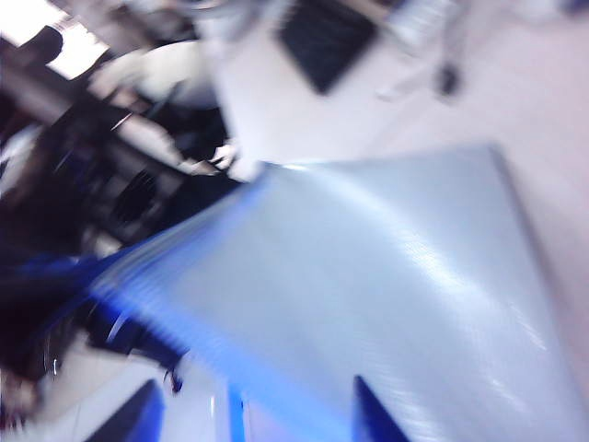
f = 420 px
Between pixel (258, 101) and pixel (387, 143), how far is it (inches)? Around 17.3 inches.
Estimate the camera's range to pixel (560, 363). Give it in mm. Around 268 millimeters.
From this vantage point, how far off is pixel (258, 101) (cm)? Around 86.9 centimeters.
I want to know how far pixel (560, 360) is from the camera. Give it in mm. Around 269 millimeters.
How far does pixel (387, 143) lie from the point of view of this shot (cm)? Around 50.4 centimeters.
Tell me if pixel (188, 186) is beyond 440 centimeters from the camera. No.
